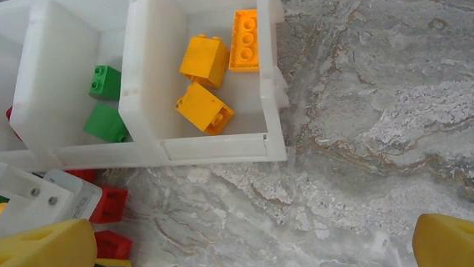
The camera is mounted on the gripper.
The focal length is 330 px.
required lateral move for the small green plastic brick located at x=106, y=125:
left
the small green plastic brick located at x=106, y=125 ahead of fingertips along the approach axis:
0.223 m
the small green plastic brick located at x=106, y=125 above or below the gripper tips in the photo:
above
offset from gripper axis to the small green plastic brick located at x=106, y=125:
left: 0.148 m, then down: 0.083 m
